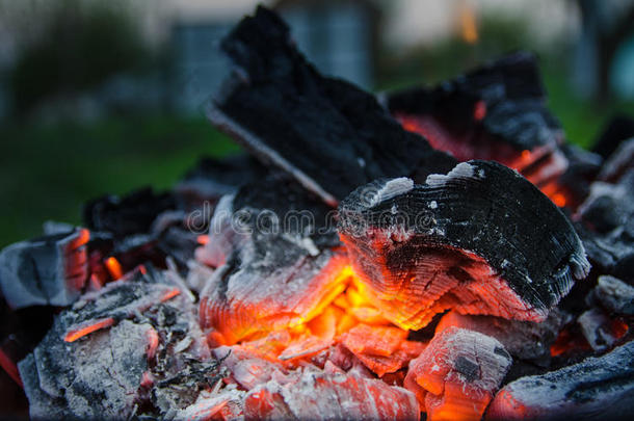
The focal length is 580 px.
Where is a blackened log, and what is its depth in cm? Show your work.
Position in the image: (461, 244)
Opposite edges: (341, 236), (584, 255)
Apparent size = √((584 − 341)² + (255 − 236)²) = 244 px
True size ≈ 10.0 cm
Depth = focal length × true size / apparent size = 580 × 10.0 / 244 = 23.8 cm
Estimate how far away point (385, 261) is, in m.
0.24
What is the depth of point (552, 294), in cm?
23.6
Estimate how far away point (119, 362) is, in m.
0.25
